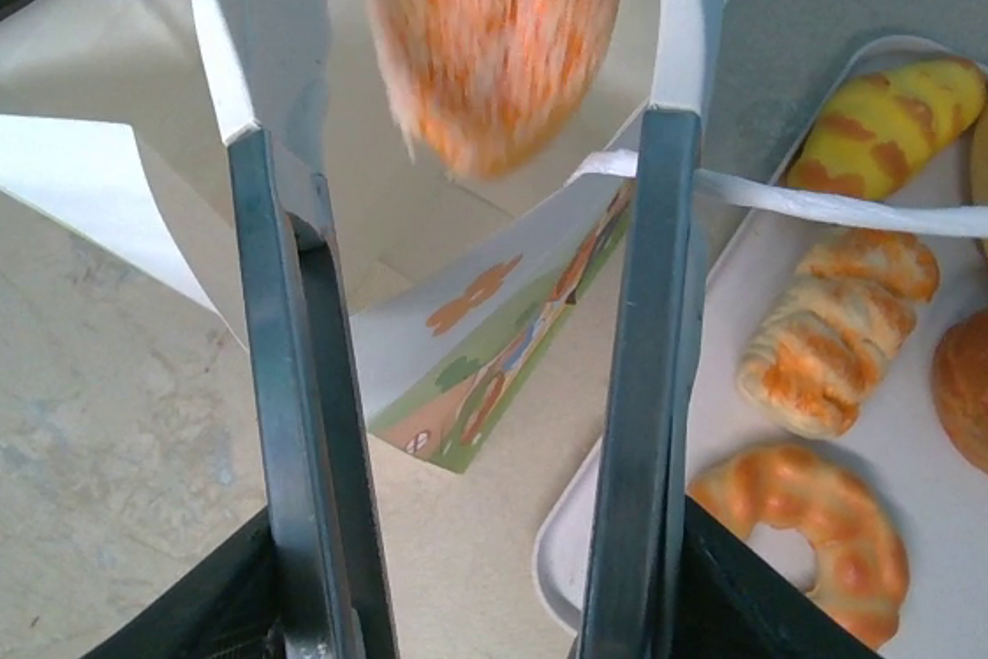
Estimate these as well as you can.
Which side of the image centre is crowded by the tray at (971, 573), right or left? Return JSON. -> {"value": "right"}
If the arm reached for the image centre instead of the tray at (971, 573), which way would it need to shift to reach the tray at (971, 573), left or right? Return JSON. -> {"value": "right"}
